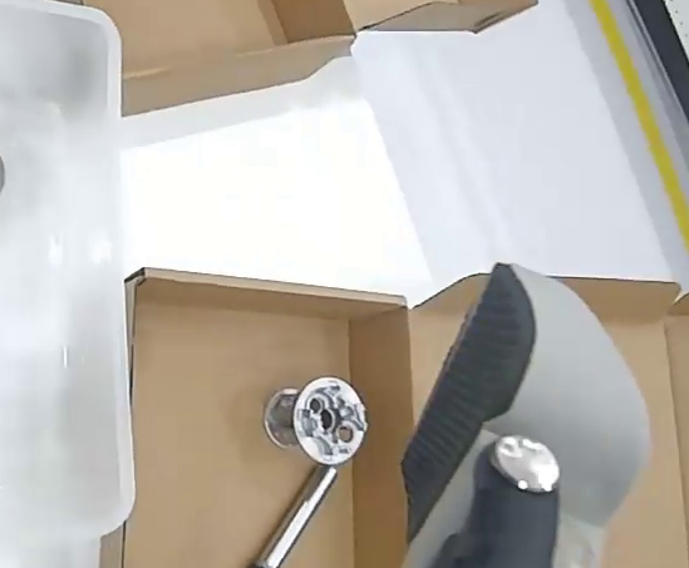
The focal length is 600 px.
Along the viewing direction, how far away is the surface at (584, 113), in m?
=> 1.852 meters
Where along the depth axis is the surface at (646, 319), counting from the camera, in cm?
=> 51.4 centimeters
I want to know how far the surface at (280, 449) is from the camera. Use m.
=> 0.460 meters
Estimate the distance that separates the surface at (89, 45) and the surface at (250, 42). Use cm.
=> 19.4 centimeters
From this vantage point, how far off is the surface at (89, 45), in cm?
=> 33.7 centimeters
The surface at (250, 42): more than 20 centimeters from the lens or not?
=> yes
